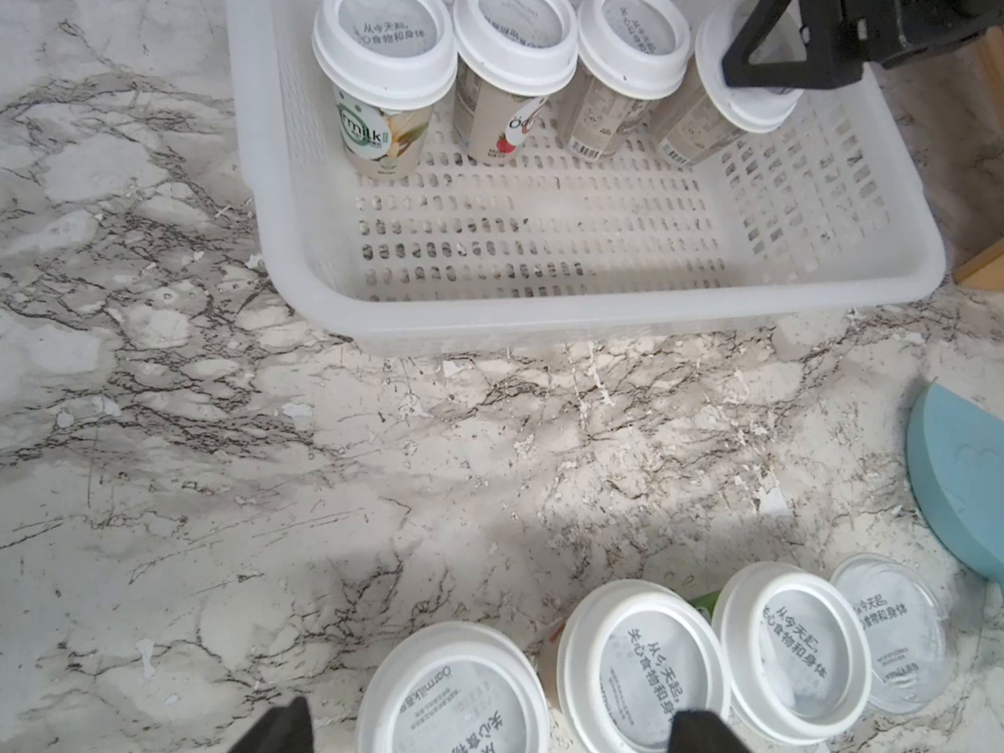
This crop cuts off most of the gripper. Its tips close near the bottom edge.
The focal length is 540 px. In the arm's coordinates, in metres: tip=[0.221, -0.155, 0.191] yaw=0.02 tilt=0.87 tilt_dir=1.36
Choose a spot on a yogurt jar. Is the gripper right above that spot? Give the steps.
Yogurt jar: pixel (381, 38)
Going straight down, the gripper lands at: (410, 693)
Offset right in the image ≈ -0.029 m
Offset up in the image ≈ 0.280 m
Image right, in the arm's axes = (cos(yaw), sin(yaw)) = (cos(0.02), sin(0.02)) = (1.000, 0.020)
Image up, in the arm's axes = (-sin(yaw), cos(yaw)) = (-0.020, 1.000)
Move = offset right * image right + offset up * image up = -0.029 * (1.000, 0.020) + 0.280 * (-0.020, 1.000) = (-0.035, 0.279) m
New position = tip + move = (0.221, -0.155) + (-0.035, 0.279) = (0.186, 0.124) m
Length of the move = sqrt((-0.035)^2 + 0.279^2) = 0.281 m
Lined up (within 0.02 m)? 0.281 >= 0.02, so no
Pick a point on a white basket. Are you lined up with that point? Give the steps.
White basket: pixel (542, 248)
Going straight down, the gripper lands at: (410, 693)
Offset right in the image ≈ 0.083 m
Offset up in the image ≈ 0.240 m
Image right, in the arm's axes = (cos(yaw), sin(yaw)) = (cos(0.02), sin(0.02)) = (1.000, 0.020)
Image up, in the arm's axes = (-sin(yaw), cos(yaw)) = (-0.020, 1.000)
Move = offset right * image right + offset up * image up = 0.083 * (1.000, 0.020) + 0.240 * (-0.020, 1.000) = (0.078, 0.242) m
New position = tip + move = (0.221, -0.155) + (0.078, 0.242) = (0.299, 0.087) m
Length of the move = sqrt(0.078^2 + 0.242^2) = 0.254 m
Lined up (within 0.02 m)? 0.254 >= 0.02, so no
